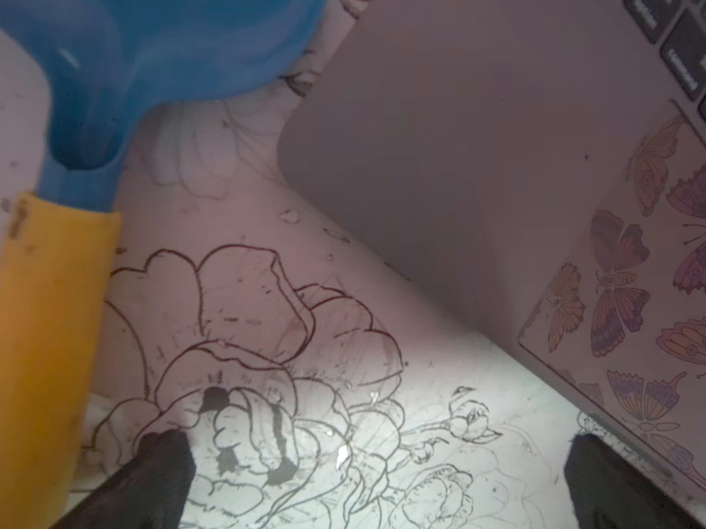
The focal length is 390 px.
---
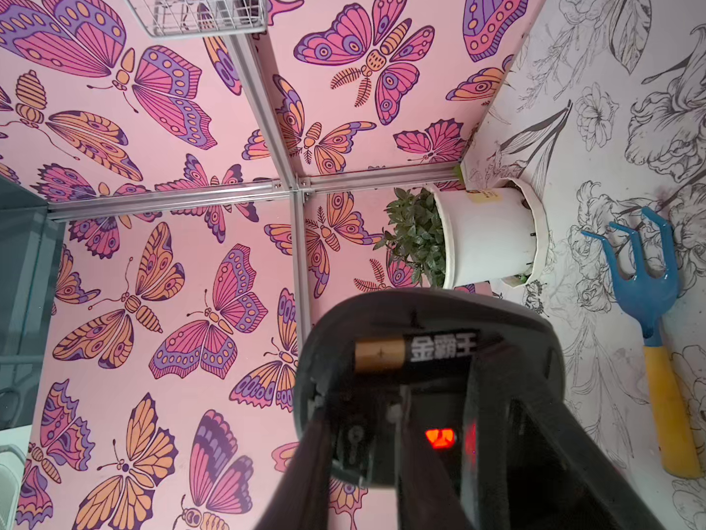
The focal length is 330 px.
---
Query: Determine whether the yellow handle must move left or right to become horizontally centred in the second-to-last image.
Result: right
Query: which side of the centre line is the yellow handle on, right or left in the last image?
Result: right
